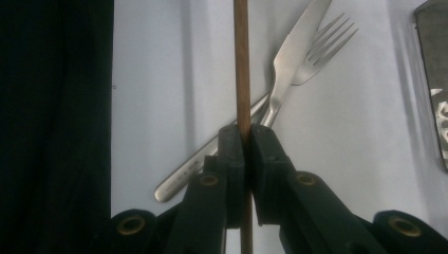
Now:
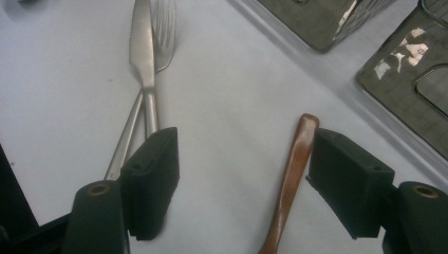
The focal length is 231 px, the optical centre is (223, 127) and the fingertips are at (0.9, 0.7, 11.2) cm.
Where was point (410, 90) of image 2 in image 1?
out of view
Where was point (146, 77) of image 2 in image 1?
[279, 87]
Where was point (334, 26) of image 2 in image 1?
out of view
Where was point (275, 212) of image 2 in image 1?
out of view
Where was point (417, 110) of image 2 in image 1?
out of view
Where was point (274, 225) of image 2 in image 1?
out of view
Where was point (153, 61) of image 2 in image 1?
[294, 74]
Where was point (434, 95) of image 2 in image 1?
out of view
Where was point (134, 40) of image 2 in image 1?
[290, 40]
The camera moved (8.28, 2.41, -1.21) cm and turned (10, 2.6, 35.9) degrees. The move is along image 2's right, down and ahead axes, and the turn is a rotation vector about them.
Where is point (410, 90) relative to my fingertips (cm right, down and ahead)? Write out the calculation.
Match in image 1: out of view, so can't triangulate
Depth by eye ≈ 16.3 cm
Right of the camera ≈ 13.4 cm
Down from the camera ≈ -2.6 cm
Offset = (right, down, depth) - fingertips = (13.4, -2.6, 16.3) - (0.9, 0.7, 11.2) = (12.5, -3.3, 5.1) cm
Between the fingers? no
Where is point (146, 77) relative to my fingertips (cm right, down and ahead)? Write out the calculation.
Match in image 1: (279, 87)
Lens distortion: small
Corrected for the turn = (279, 87) rotated by (-10, -2.6, -35.9) degrees = (247, 104)
Disparity in x = 247 - 146 = 101 px
Pixels from centre = 247 - 223 = 24 px
Depth = (focal length × move right - pixels from centre × move ahead) / disparity = (231 × 8.28 - 24 × (-1.21)) / 101 = (1912.68 - (-29.04)) / 101 = 1941.72 / 101 = 19.2 cm
Right of the camera = (x - centre x) × depth / focal length = (146 - 223) × 19.2 / 231 = -6.4 cm
Down from the camera = (y - centre y) × depth / focal length = (77 - 127) × 19.2 / 231 = -4.2 cm
Offset = (right, down, depth) - fingertips = (-6.4, -4.2, 19.2) - (0.9, 0.7, 11.2) = (-7.3, -4.9, 8.0) cm
Between the fingers? no
